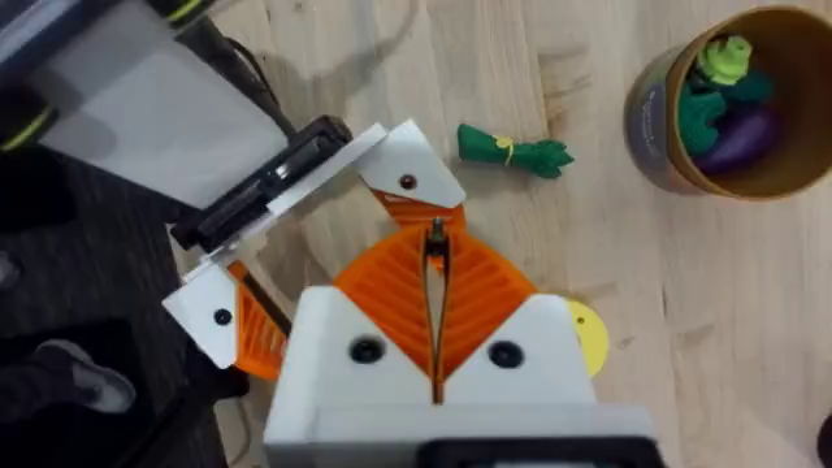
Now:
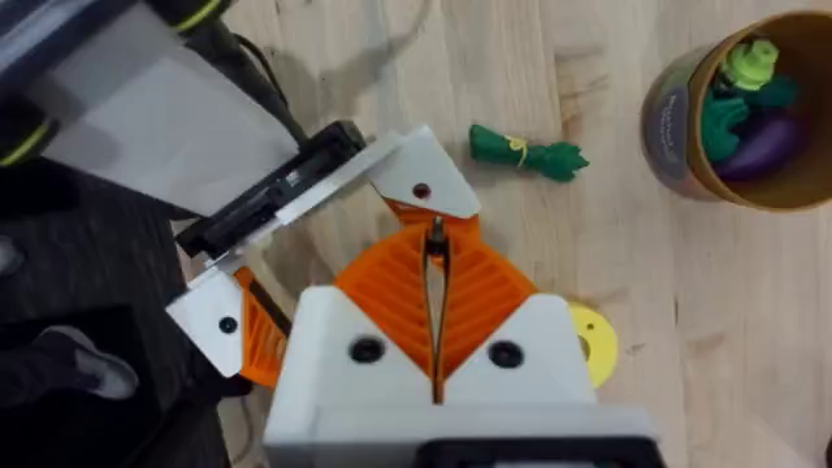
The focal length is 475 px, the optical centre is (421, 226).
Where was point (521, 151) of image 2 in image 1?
[508, 149]
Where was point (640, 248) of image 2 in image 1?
[627, 243]
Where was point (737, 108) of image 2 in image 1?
[715, 103]
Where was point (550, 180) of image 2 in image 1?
[537, 177]
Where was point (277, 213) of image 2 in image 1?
[268, 205]
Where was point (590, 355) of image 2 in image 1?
[581, 349]
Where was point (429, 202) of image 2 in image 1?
[415, 192]
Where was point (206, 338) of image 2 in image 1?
[200, 331]
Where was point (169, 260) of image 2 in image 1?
[166, 271]
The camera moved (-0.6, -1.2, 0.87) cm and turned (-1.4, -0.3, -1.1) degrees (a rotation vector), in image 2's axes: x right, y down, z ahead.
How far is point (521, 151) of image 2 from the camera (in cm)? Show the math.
In image 1: (508, 149)
Lens distortion: small
Without the rotation = (508, 149) rotated by (1.4, 0.3, 1.1) degrees = (513, 139)
Parallax in y = 139 - 151 = -12 px
Pixels from centre = 139 - 226 = -87 px
Depth = (focal length * move down - pixels from centre * move ahead) / parallax = (475 * (-1.2) - (-87) * 0.87) / (-12) = (-570 - (-75.69)) / (-12) = -494.31 / (-12) = 41.2 cm
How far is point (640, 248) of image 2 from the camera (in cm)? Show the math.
In image 1: (627, 243)
Lens distortion: small
Without the rotation = (627, 243) rotated by (1.4, 0.3, 1.1) degrees = (630, 235)
Parallax in y = 235 - 248 = -13 px
Pixels from centre = 235 - 226 = 9 px
Depth = (focal length * move down - pixels from centre * move ahead) / parallax = (475 * (-1.2) - 9 * 0.87) / (-13) = (-570 - 7.83) / (-13) = -577.83 / (-13) = 44.4 cm
